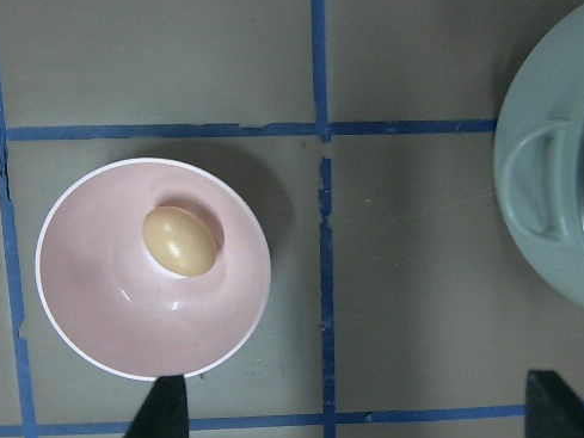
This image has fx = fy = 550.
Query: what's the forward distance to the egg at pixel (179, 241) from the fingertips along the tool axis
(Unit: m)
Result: 0.224 metres
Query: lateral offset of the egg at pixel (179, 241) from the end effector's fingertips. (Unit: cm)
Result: Left by 10.4 centimetres
